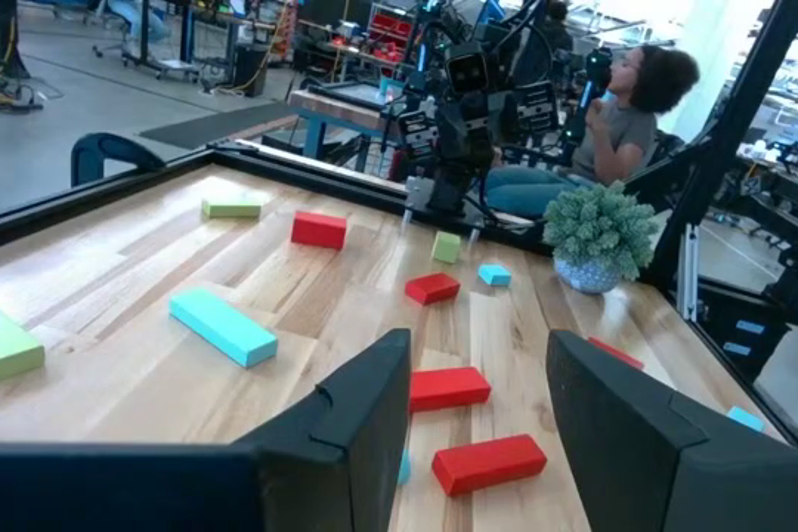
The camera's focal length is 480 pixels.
If the camera focused exactly on the red block located at (478, 466), would the small light blue cube located at (494, 274) be blurred because it lies behind the focus or in front of the focus?

behind the focus

If this photo were mirrored by mistake, on which side of the yellow-green block located at (5, 349) would the small light blue cube located at (494, 274) appear, right or left?

left

Is a rightward move in the image the correct choice for getting from the small light blue cube located at (494, 274) to the yellow-green block located at (5, 349)?

no

